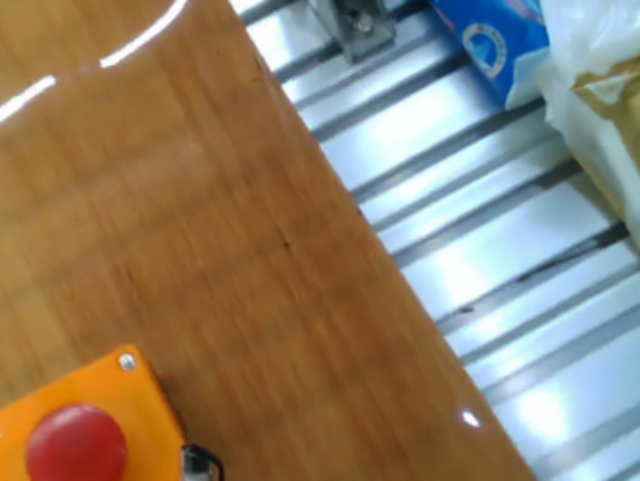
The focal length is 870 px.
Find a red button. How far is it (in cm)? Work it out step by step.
Position in the image: (77, 443)
Endpoints: (25, 455), (125, 455)
Span in the image = 125 − 25 = 100 px
Actual span ≈ 3.8 cm
Depth = focal length × actual span ÷ span in the image = 870 × 3.8 ÷ 100 = 33.1 cm
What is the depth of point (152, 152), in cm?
45.9
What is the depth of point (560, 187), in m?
0.439
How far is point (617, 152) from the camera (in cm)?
40.6
